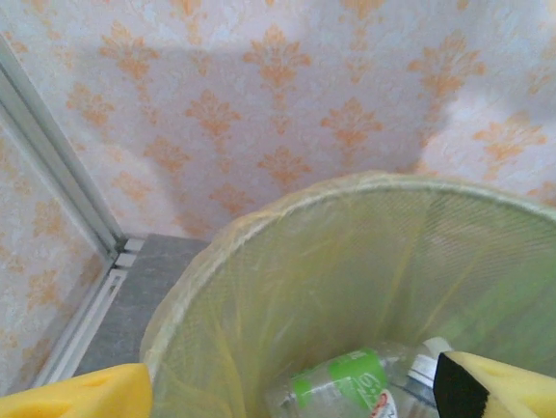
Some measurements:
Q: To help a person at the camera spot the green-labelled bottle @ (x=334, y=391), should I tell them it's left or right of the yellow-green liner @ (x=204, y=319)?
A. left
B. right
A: B
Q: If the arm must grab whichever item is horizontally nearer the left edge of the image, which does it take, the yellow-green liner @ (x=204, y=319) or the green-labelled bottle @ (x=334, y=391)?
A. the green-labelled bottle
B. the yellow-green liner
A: B
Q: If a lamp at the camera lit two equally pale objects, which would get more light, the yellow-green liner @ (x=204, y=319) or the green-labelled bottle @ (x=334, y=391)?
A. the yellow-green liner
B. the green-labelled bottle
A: A
